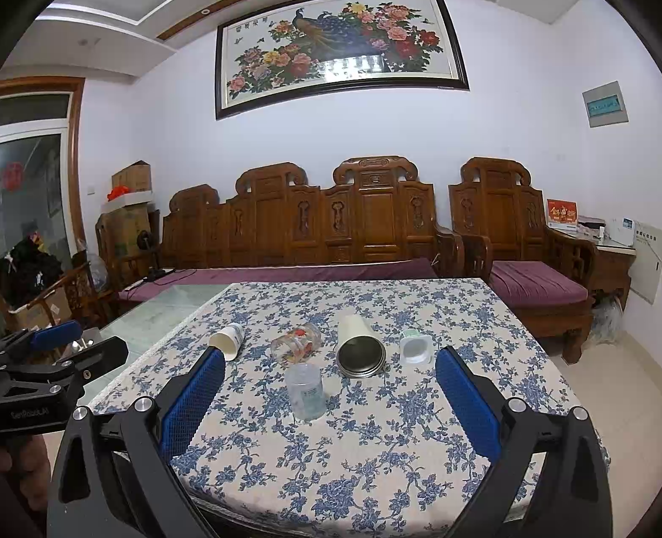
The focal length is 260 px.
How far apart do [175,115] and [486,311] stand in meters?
2.543

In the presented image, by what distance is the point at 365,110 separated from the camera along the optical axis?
145.3 cm

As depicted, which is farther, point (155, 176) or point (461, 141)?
point (155, 176)

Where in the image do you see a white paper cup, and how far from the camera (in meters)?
(227, 340), 0.527 meters

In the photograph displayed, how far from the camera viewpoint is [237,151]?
5.532ft

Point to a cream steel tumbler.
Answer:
(358, 345)

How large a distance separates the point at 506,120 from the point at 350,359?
1822 mm

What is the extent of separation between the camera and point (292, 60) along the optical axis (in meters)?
1.404

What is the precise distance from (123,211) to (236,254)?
42.51 inches

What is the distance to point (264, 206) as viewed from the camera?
170.0 centimetres

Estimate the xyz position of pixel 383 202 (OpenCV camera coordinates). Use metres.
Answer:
(0.323, -0.406, 1.539)

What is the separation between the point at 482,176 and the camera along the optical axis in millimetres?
1372

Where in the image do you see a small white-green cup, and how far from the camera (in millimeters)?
[414, 345], 472 millimeters

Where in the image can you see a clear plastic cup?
(306, 391)

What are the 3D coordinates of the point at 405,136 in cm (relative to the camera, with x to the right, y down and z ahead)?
(47.2, -83.9, 145.1)

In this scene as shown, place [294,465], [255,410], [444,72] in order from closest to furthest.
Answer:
[294,465] → [255,410] → [444,72]

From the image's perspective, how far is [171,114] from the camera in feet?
5.537

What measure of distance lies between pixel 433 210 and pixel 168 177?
2117 mm

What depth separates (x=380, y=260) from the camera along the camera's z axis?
155.6 cm

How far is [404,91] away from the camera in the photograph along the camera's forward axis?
1.363 m

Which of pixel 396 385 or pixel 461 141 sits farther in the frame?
pixel 461 141
